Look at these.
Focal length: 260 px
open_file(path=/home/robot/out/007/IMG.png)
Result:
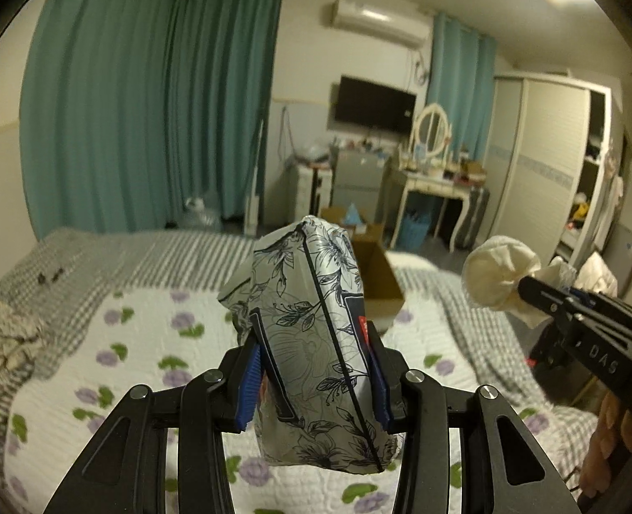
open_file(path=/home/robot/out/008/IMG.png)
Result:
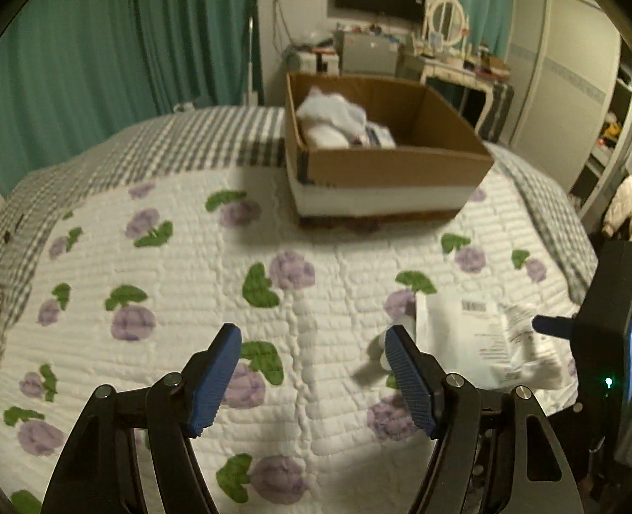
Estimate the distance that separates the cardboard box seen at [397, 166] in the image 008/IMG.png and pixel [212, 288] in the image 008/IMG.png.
20.3 cm

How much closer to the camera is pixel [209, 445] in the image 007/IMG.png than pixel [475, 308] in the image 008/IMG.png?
15.5 cm

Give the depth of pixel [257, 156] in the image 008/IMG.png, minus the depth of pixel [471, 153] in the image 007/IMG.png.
-190.5 cm

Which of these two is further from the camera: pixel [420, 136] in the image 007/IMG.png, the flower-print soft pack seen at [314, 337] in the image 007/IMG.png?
pixel [420, 136] in the image 007/IMG.png

